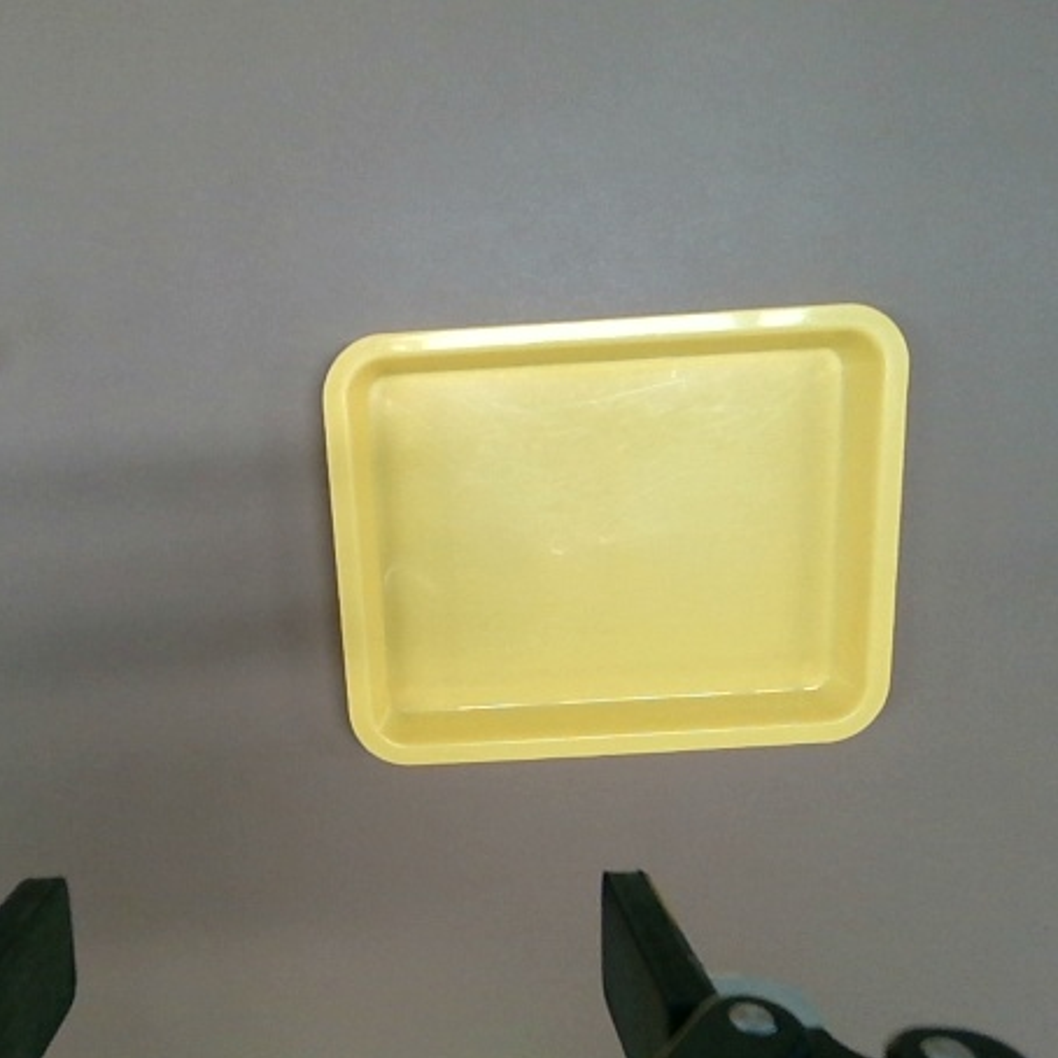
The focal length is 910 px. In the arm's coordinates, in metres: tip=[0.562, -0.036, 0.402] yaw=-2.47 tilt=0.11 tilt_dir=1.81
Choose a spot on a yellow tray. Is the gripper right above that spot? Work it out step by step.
Yellow tray: pixel (616, 532)
Spot straight below the gripper: (401, 519)
Gap right in the picture ≈ 0.133 m
Gap up in the picture ≈ -0.010 m
Picture right, in the arm's axes = (cos(yaw), sin(yaw)) = (cos(-2.47), sin(-2.47)) = (-0.783, -0.622)
Picture up, in the arm's axes = (-sin(yaw), cos(yaw)) = (0.622, -0.783)
Move = gap right × picture right + gap up × picture up = 0.133 × (-0.783, -0.622) + (-0.010) × (0.622, -0.783) = (-0.110, -0.075) m
Target = tip + move = (0.562, -0.036) + (-0.110, -0.075) = (0.452, -0.111) m
Length of the move = √((-0.110)² + (-0.075)²) = 0.133 m
Lined up (within 0.02 m)? 0.133 ≥ 0.02, so no
